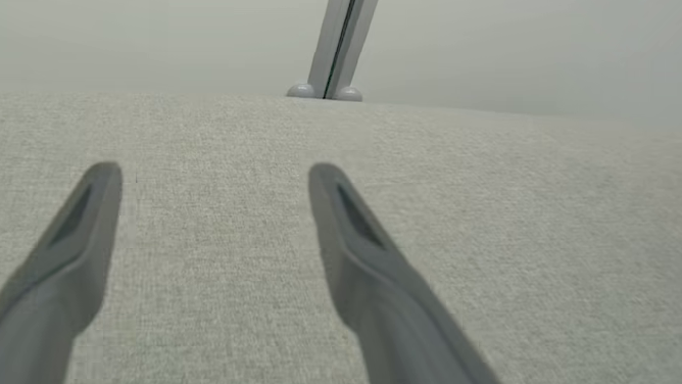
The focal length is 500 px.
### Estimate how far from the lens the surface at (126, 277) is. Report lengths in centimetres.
19.3cm

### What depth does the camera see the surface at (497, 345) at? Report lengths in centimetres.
22.2cm

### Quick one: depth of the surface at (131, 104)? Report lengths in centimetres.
31.2cm

